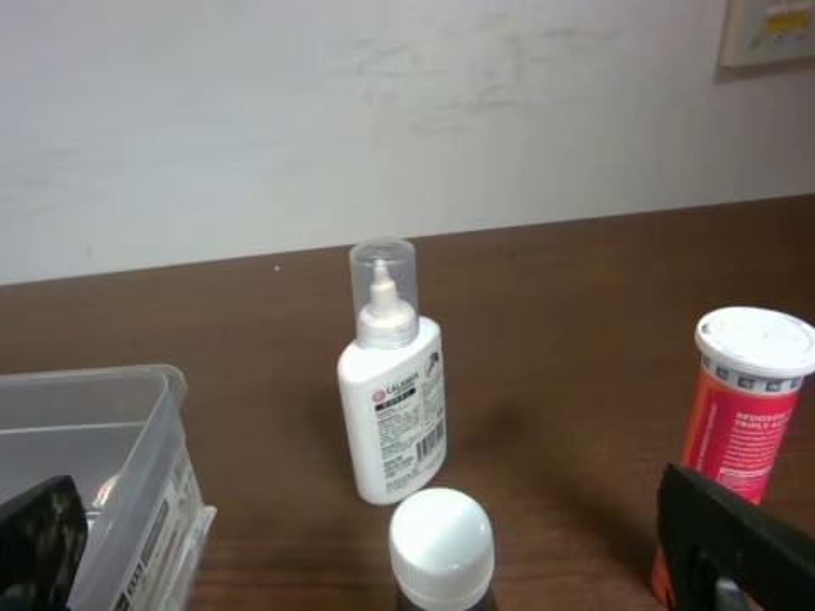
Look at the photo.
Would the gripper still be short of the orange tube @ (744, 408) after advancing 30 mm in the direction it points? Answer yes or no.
Yes.
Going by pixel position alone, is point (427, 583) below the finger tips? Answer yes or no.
Yes.
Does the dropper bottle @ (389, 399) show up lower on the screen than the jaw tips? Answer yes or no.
No.
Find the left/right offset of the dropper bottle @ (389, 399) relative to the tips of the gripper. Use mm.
Right: 19 mm.
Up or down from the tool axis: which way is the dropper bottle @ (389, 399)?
Down.
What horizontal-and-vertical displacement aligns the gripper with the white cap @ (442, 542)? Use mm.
Right: 26 mm; down: 51 mm.
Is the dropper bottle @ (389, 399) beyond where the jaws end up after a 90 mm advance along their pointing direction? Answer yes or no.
Yes.
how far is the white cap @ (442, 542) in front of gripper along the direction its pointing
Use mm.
38 mm.
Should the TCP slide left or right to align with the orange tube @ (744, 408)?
Right.
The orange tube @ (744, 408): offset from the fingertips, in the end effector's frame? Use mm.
Right: 124 mm; down: 30 mm; forward: 71 mm.
